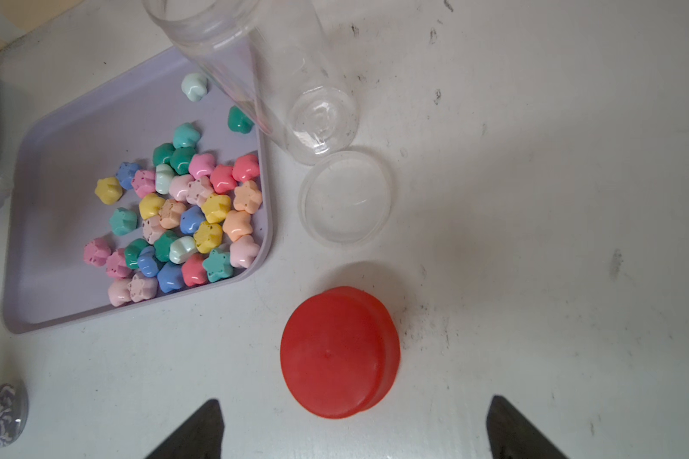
Q: In the wrist cam, what up/down offset separates the end effector's pointing axis from the lilac tray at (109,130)? Tell me briefly.
A: Approximately 6.0 cm up.
Q: pointing line of jaws within 1 cm of the red lid
A: nope
Q: From the jaws, how far left or right is the lilac tray? Tell me briefly.
A: Best guess: 25.1 cm to the left.
